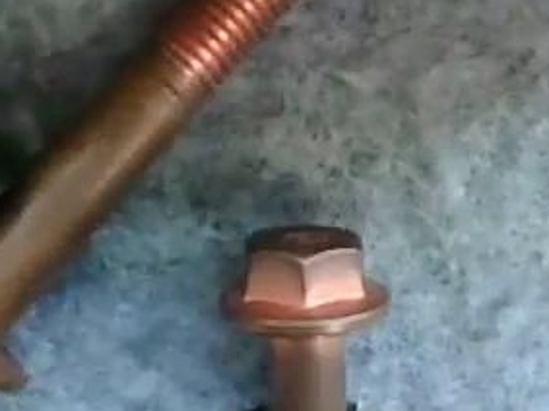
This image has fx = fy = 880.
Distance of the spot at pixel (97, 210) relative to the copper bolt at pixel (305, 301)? 2.6 centimetres
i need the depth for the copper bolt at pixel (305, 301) 10.0 centimetres
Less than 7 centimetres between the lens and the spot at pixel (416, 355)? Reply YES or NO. NO
